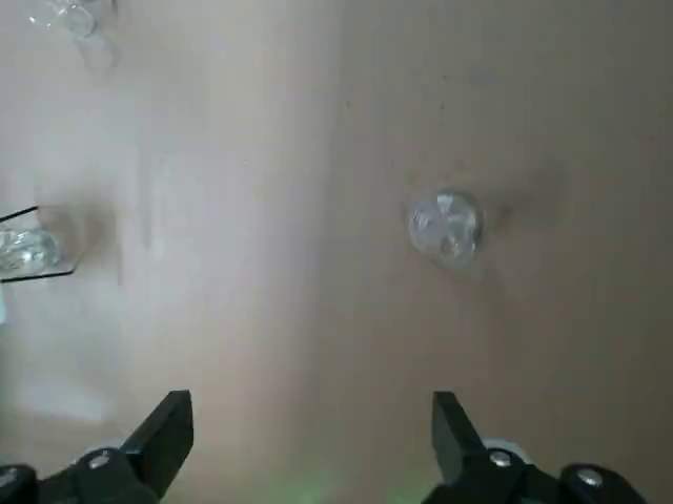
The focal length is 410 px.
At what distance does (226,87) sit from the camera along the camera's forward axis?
539mm

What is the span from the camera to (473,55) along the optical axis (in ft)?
1.598

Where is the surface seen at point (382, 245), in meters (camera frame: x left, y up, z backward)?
(-0.060, 0.012, -0.555)

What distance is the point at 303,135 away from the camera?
1.766ft

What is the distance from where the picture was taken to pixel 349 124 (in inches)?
20.73

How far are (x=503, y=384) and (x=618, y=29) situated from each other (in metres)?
0.462

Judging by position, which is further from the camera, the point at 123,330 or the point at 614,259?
the point at 123,330

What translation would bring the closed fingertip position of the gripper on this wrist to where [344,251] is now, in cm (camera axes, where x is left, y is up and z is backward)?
(-1.7, 5.8, -40.9)

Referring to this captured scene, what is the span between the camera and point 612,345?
1.763ft

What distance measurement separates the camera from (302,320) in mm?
597

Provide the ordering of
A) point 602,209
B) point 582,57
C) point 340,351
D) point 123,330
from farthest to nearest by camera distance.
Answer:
1. point 123,330
2. point 340,351
3. point 602,209
4. point 582,57

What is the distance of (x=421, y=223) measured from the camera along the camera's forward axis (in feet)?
1.772

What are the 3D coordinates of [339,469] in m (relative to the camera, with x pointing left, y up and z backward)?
(-0.002, -0.344, -0.644)

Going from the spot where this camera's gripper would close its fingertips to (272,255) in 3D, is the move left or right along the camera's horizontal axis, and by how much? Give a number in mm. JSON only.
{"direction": "left", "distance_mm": 84}

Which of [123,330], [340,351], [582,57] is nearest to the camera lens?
[582,57]

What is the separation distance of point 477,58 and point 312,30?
206 millimetres

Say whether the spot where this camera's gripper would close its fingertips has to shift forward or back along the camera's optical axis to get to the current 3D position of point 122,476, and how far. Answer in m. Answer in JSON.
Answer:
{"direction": "back", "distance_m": 0.065}

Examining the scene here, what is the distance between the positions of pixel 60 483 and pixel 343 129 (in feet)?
1.606

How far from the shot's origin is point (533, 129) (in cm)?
49.5

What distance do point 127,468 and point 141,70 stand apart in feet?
1.933

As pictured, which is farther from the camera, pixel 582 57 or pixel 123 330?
pixel 123 330

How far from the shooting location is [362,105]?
51.9 cm

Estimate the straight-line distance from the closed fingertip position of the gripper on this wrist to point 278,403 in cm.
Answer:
51.8

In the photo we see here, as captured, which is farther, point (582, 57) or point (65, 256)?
point (65, 256)

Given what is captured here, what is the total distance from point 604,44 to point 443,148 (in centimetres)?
21.0

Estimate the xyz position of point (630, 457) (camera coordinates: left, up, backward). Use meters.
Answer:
(-0.410, -0.286, -0.567)

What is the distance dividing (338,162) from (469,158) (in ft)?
0.552
